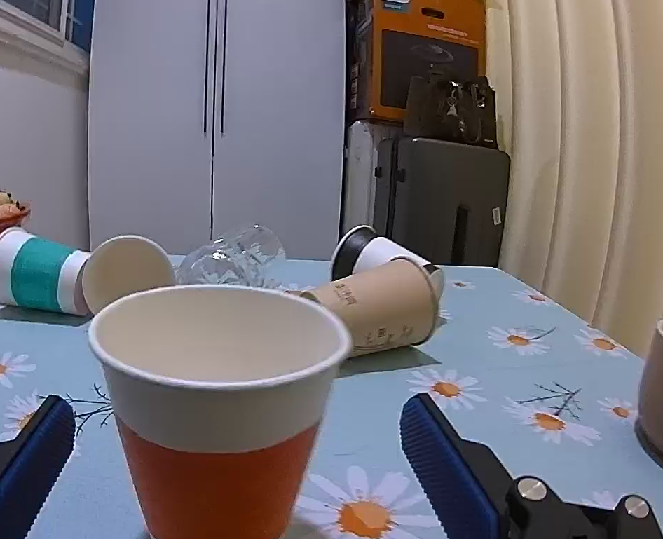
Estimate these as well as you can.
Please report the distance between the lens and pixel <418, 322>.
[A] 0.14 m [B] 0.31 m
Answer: B
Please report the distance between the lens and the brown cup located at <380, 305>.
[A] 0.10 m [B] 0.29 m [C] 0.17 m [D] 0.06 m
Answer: B
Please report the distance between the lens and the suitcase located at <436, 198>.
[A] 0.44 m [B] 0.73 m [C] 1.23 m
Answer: C
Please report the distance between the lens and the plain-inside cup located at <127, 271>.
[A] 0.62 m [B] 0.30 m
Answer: B
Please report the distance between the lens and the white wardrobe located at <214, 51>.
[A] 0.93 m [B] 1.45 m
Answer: B
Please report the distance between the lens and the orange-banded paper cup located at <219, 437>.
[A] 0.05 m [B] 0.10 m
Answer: B
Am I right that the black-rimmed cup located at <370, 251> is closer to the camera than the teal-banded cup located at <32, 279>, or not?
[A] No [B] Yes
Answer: A
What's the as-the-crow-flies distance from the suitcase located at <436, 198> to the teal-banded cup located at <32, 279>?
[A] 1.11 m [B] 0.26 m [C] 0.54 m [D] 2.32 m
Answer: A
